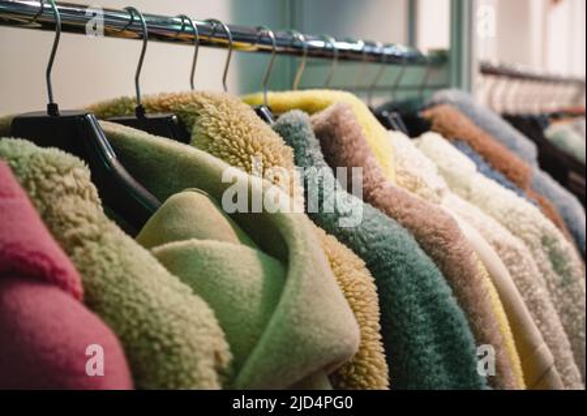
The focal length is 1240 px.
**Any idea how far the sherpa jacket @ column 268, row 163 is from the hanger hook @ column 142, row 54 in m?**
0.27

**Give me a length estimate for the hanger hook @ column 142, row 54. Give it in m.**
0.12

